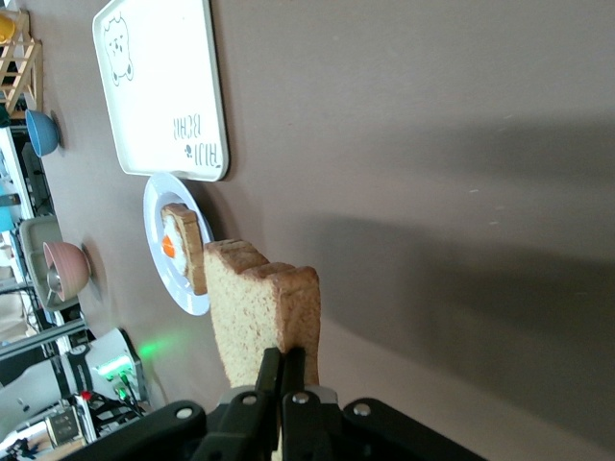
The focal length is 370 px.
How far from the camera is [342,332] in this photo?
37.8cm

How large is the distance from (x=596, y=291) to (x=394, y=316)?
150mm

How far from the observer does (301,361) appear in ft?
0.478

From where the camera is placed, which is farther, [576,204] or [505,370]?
[505,370]

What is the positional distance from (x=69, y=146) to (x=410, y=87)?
1.093 meters

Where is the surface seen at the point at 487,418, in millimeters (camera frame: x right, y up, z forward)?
(136, -142, 281)

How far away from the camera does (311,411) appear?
11.0cm

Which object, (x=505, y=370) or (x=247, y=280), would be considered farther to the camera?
(x=505, y=370)

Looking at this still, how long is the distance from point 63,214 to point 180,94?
3.747 ft

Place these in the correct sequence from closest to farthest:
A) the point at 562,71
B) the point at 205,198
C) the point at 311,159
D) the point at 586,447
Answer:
the point at 562,71, the point at 586,447, the point at 311,159, the point at 205,198

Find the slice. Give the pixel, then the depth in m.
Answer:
(258, 305), 0.169 m

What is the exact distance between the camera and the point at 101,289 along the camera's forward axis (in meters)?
1.203

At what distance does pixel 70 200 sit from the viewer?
1214mm

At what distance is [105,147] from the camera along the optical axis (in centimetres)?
80.0

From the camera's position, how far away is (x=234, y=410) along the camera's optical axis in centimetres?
11.1

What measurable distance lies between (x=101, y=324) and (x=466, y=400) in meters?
1.403

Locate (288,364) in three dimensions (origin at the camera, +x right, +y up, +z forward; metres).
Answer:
(-0.008, -0.051, 0.142)

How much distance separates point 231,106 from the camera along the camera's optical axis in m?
0.424
